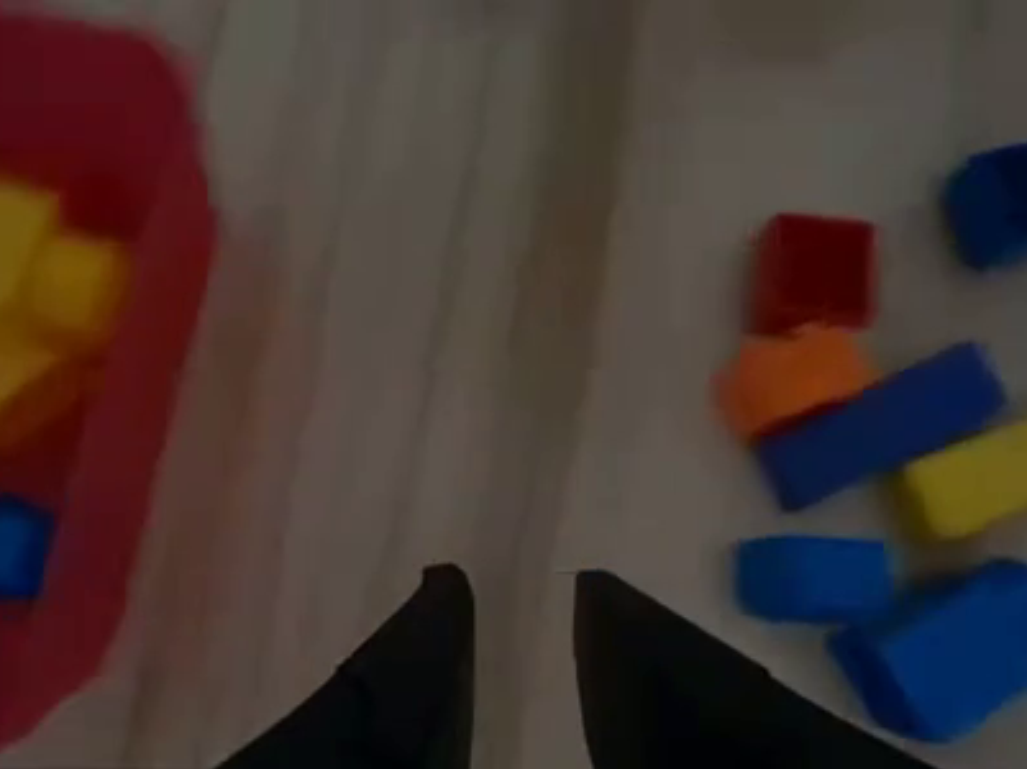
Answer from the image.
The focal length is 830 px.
<question>open gripper how much for the small blue block at pixel (815, 580)?
[A] 0.098 m
[B] 0.061 m
[C] 0.024 m
[D] 0.038 m</question>
<answer>C</answer>
<question>Distance of the small blue block at pixel (815, 580) from the lens?
[A] 0.502 m
[B] 0.230 m
[C] 1.096 m</question>
<answer>B</answer>
<question>Please tell me how long the small blue block at pixel (815, 580) is.
[A] 0.102 m
[B] 0.043 m
[C] 0.066 m
[D] 0.157 m</question>
<answer>B</answer>
<question>Please estimate how far the long blue block at pixel (928, 408) lies from the small blue block at pixel (815, 580).
[A] 0.071 m
[B] 0.140 m</question>
<answer>A</answer>
